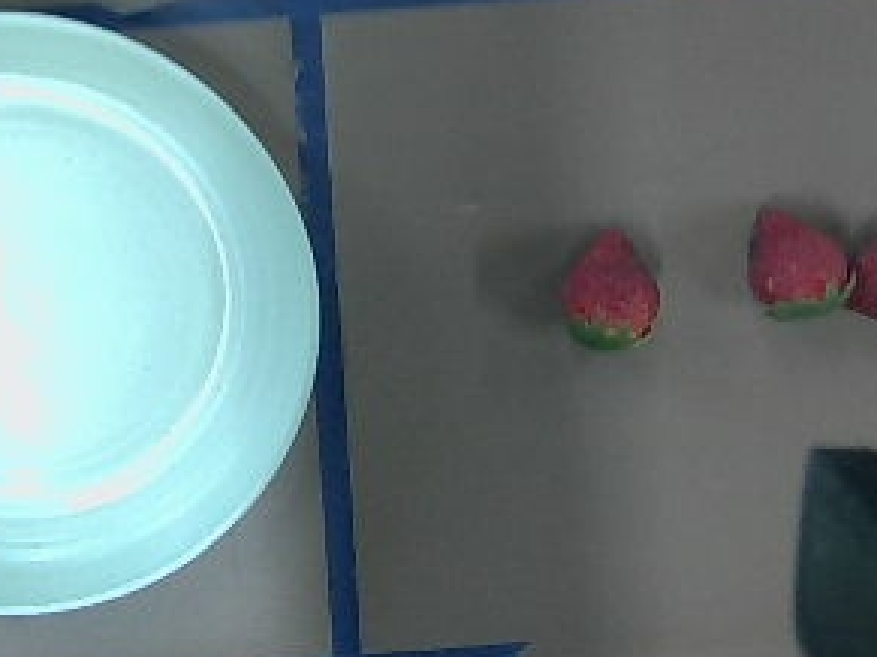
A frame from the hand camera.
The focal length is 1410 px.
For a robot that picked up the red strawberry at (613, 299), which way would it carry it to reach the plate at (1, 248), left or right in the frame? -> left
Does the red strawberry at (613, 299) exceed the width that fits between gripper fingers opened to 0.7 inches? True or false? -> true
